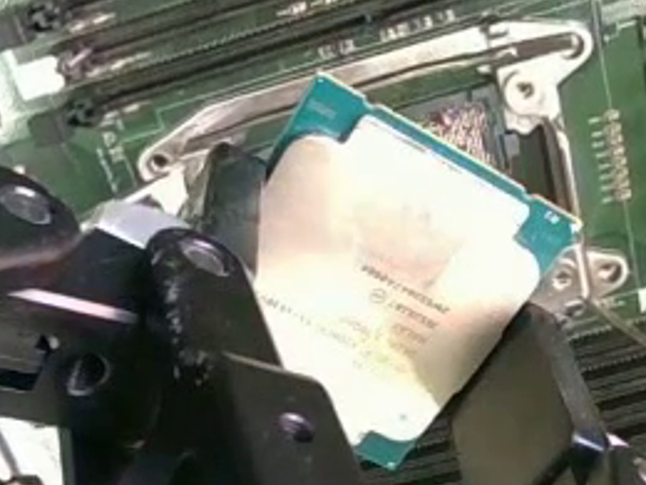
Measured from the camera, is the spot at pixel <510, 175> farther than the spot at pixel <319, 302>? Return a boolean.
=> true
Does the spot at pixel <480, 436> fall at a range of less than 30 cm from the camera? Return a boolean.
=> true
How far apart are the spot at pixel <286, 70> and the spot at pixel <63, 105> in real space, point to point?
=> about 4.8 cm
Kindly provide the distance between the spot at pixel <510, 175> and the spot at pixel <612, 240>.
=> about 3.3 cm
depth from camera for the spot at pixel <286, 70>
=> about 21.8 cm
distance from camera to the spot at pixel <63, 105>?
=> about 20.7 cm
